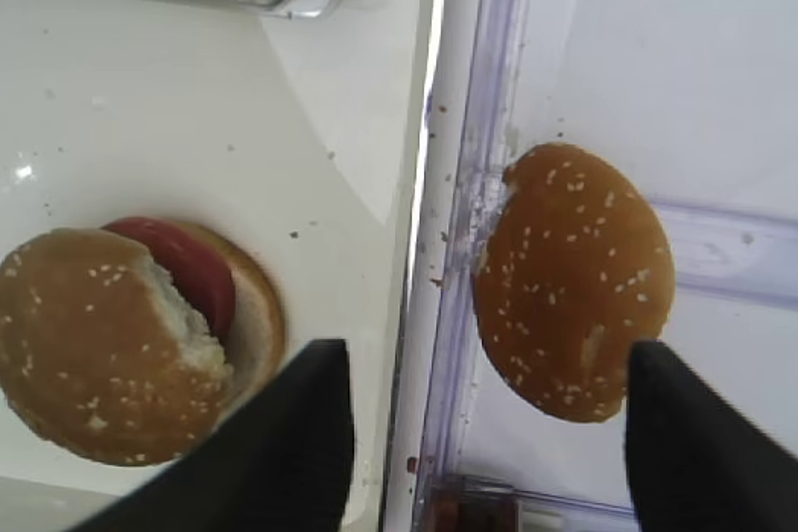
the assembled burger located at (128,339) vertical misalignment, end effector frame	56 millimeters down
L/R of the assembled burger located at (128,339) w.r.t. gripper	left
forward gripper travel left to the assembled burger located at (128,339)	106 millimeters
